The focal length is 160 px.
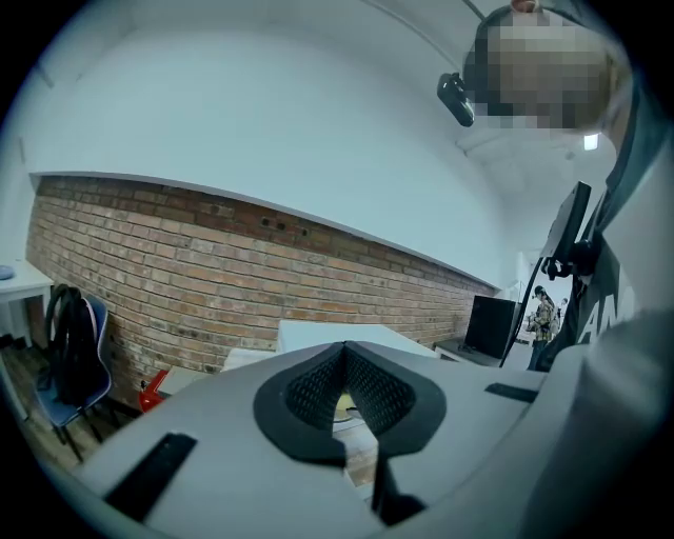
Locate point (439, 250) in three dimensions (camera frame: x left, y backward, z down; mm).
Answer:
(-741, -1058, -127)

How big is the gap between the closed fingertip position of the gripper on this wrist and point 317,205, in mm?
663

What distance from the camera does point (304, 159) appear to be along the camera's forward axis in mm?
642

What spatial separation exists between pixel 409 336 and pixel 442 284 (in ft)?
1.922

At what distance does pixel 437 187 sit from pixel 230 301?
156.2 centimetres

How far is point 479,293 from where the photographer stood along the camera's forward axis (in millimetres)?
1754

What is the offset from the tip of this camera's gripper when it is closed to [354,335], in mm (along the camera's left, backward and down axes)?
(-45, -434, 193)

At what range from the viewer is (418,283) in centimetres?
115.6

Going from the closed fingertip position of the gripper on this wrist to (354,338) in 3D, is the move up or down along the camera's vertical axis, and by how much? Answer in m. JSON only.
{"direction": "down", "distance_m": 0.192}

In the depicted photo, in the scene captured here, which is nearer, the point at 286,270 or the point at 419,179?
the point at 286,270

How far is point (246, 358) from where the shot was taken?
61.3 cm

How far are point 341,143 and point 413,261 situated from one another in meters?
0.914

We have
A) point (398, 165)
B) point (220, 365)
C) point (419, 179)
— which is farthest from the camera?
point (419, 179)

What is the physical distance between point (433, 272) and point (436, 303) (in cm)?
29.8

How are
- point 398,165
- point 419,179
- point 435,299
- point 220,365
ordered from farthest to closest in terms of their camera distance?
point 435,299
point 419,179
point 398,165
point 220,365

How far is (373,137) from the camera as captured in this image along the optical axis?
798 millimetres

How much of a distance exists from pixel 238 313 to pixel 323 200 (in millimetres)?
665

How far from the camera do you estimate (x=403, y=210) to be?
2.933ft

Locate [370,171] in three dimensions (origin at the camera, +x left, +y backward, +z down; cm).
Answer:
(-16.9, -79.0, -53.3)

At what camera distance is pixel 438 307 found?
1.291 meters

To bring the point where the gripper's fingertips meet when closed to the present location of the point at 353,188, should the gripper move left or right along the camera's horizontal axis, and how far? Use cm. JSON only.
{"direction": "right", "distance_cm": 6.1}

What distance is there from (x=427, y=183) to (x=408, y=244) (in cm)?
53.6

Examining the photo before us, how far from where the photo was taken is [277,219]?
73.4 cm

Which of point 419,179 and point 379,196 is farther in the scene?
point 419,179

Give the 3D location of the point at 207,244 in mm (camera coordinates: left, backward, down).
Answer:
(605, -603, -103)

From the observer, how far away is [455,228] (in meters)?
1.167
